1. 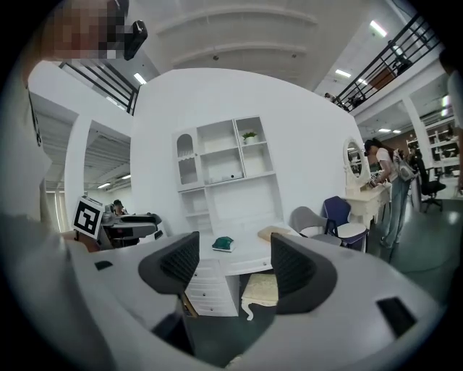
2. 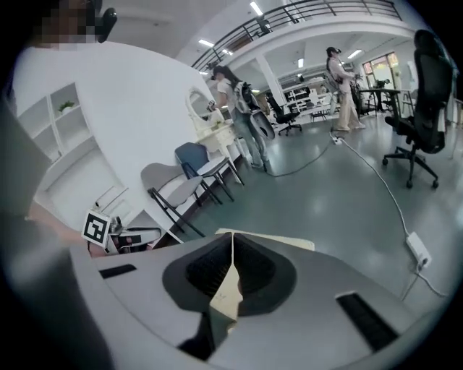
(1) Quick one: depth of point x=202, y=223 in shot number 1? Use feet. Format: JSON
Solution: {"value_ft": 4.3}
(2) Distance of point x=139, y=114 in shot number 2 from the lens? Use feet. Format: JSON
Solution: {"value_ft": 3.2}
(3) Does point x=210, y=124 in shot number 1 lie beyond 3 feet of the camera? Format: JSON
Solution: {"value": true}
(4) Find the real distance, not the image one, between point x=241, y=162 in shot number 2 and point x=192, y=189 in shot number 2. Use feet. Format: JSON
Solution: {"value_ft": 4.9}
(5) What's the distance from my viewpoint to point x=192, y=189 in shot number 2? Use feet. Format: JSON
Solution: {"value_ft": 2.9}
